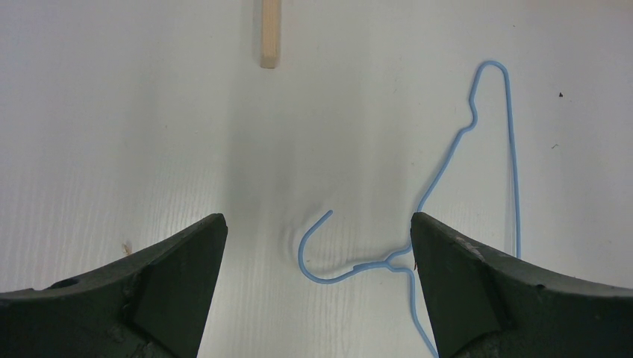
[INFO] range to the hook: 0.27 meters
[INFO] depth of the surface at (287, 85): 0.28 meters
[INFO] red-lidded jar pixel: No red-lidded jar in this image
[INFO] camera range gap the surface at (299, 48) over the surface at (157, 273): 0.20 meters
